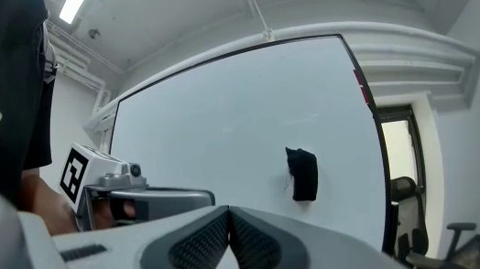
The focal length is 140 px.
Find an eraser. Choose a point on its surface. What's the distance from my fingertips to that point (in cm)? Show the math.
Where the fingertips would meet: at (228, 204), depth ≈ 10.7 cm
Eraser: at (301, 173), depth ≈ 31.9 cm
Forward = object depth − fingertip depth = 31.9 − 10.7 = 21.2 cm
Right of the fingertips ≈ 16.8 cm
Down from the fingertips ≈ 3.1 cm
Distance = √(forward² + right² + down²) = √(21.2² + 16.8² + 3.1²) = 27.2 cm
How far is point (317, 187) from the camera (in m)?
0.310
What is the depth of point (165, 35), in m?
1.735
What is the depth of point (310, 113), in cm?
37.4
